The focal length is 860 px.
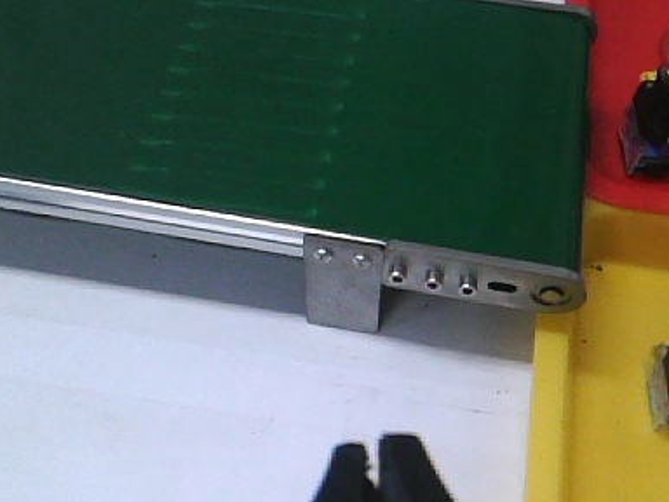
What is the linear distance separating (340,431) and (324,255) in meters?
0.08

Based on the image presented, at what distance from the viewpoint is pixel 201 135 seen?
371mm

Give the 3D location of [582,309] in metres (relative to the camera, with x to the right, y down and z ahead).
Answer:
(0.118, 0.028, 0.402)

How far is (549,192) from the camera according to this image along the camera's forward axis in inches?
13.96

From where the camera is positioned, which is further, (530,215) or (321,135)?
(321,135)

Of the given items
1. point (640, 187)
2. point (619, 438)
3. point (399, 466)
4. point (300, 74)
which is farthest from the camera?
point (640, 187)

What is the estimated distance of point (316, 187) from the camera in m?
0.35

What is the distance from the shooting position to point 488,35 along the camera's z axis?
1.331 ft

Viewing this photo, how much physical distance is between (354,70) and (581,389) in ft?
0.58

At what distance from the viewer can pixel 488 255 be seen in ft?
1.10

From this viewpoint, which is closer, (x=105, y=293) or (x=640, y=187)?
(x=105, y=293)

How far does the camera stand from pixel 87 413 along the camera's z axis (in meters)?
0.37

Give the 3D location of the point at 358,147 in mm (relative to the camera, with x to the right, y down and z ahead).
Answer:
(10, -44, 368)

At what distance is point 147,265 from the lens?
41.8 cm

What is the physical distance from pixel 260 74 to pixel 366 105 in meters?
0.05

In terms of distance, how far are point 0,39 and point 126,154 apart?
0.09 m

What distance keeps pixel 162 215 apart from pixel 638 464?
0.23 metres

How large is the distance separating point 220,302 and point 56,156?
0.323ft

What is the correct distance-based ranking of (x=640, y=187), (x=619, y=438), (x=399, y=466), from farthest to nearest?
(x=640, y=187), (x=619, y=438), (x=399, y=466)

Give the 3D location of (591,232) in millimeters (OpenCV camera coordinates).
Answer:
(123, -9, 408)

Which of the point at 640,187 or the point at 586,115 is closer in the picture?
the point at 586,115

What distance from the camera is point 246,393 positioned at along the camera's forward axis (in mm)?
380

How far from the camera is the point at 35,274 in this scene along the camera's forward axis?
41.5 cm
